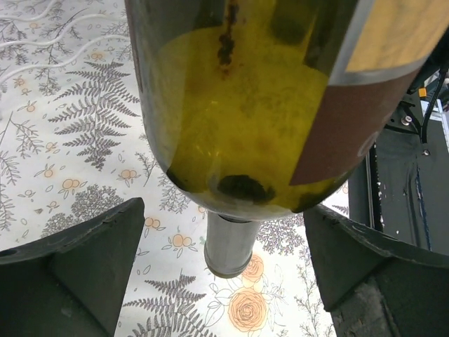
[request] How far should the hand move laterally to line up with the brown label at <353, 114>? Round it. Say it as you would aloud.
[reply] One inch to the right.
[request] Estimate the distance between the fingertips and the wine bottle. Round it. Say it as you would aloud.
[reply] Four inches.
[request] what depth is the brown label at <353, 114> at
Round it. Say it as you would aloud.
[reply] Two inches.
